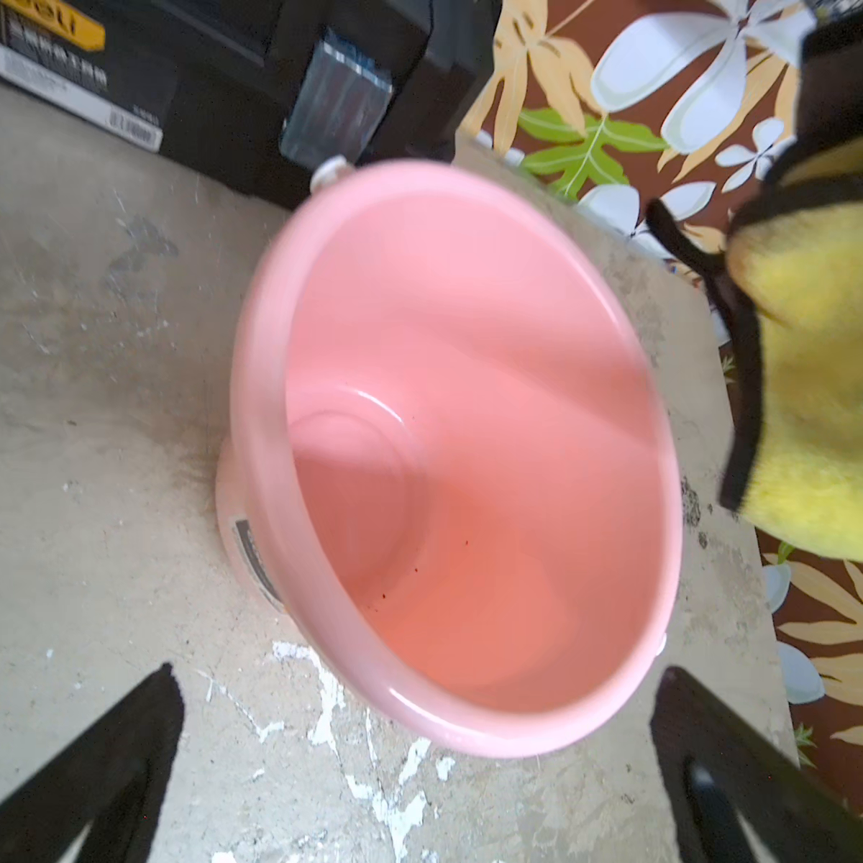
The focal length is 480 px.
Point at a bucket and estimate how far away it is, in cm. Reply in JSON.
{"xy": [449, 483], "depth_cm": 32.9}
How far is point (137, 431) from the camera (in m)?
0.282
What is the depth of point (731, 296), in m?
0.184
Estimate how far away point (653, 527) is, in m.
0.231
